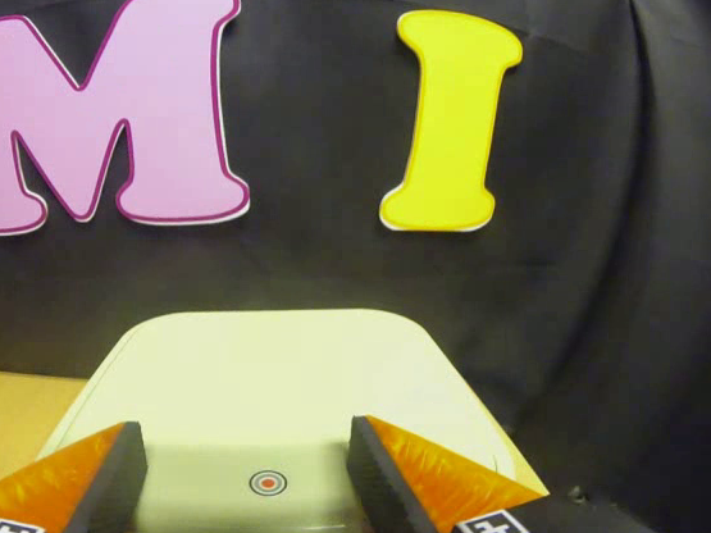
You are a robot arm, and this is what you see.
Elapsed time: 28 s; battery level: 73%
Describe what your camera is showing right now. A pink letter M and a yellow letter I are on a black cloth backdrop, with a pale rounded board below and gripper fingers with orange parts at the bottom.
Pixel column 165, row 522 vs pixel column 214, row 411: is the first one nearer the camera? Return a boolean. True
Work out whether pixel column 18, row 109 or pixel column 463, row 468 is the more distant one. Pixel column 18, row 109
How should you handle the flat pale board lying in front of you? Grip it gently by an edge.
Length of the straight line joining the point near column 265, row 391 and pixel column 165, row 522? 9.1 centimetres
How far back from the lens is the point near column 265, row 391? 18.9 centimetres
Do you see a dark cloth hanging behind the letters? Yes, a dark cloth hangs in the background.
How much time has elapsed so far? So far, 28 seconds have elapsed.
